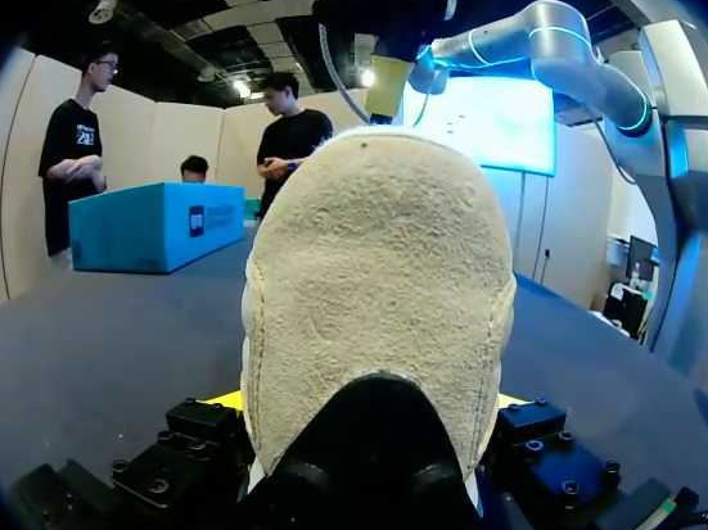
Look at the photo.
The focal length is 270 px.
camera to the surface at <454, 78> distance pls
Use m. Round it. ~1.44 metres
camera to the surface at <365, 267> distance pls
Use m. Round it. ~0.06 metres
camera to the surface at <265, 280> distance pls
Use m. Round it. ~0.07 metres
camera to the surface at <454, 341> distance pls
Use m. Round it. ~0.06 metres
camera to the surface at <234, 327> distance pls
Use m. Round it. ~0.22 metres
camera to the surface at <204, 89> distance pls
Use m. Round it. ~3.18 metres
